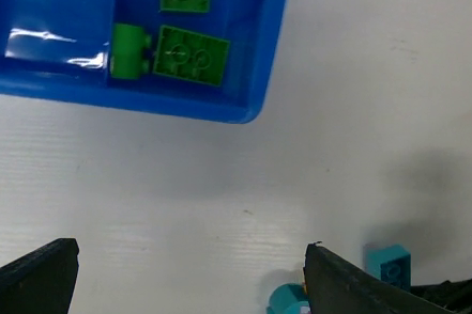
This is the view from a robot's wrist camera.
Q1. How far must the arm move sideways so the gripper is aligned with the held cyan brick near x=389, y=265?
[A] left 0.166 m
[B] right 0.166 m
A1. B

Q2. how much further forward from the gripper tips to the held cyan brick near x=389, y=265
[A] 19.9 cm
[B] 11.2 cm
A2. B

